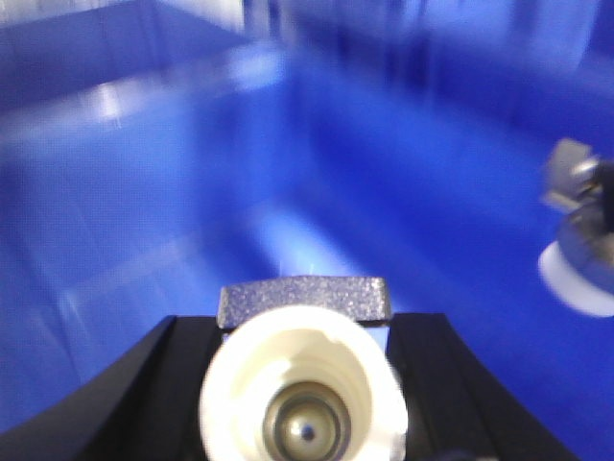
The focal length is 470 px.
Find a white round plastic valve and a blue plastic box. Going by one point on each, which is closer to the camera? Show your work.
White round plastic valve: at (301, 364), depth ≈ 10.1 cm
Blue plastic box: at (192, 192), depth ≈ 45.8 cm
Compare the depths: 10.1 < 45.8
Closer: white round plastic valve
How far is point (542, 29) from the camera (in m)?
0.61
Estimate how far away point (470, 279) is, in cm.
38.6
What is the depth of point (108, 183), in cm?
38.9
